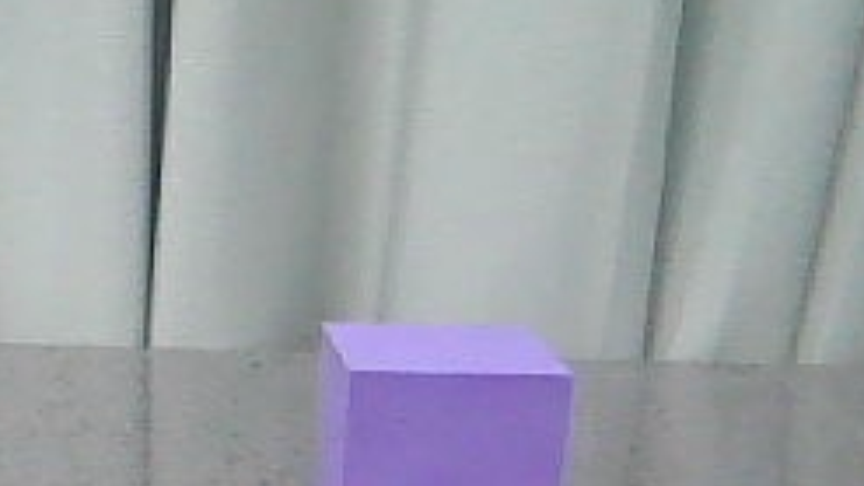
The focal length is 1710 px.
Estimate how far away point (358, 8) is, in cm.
70.0
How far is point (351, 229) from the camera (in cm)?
73.2
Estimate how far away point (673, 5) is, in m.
0.68
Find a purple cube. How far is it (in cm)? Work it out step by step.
Location: (442, 417)
Edges: (323, 451), (561, 451)
Size in the image = 561 - 323 = 238 px
True size ≈ 6.4 cm
Distance = focal length × true size / size in the image = 1710 × 6.4 / 238 = 46.0 cm
